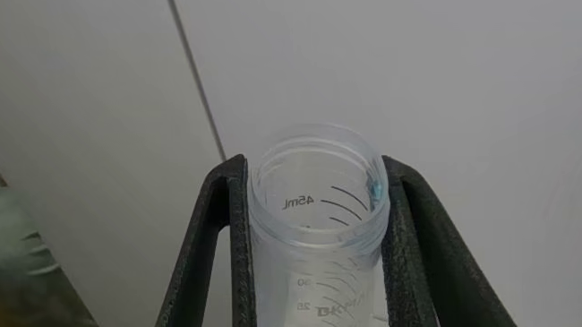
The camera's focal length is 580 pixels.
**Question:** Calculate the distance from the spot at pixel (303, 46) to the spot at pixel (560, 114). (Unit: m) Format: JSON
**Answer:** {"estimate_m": 0.165}

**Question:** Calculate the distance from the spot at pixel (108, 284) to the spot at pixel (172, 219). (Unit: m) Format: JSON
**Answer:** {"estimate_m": 0.296}

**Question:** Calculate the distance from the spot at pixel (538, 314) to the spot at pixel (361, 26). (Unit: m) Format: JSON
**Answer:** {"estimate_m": 0.263}

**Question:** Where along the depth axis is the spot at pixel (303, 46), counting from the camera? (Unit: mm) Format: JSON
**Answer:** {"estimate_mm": 397}

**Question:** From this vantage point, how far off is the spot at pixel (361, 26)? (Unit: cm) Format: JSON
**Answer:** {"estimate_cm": 36.7}

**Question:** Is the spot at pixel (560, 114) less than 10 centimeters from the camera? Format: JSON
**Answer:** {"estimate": false}

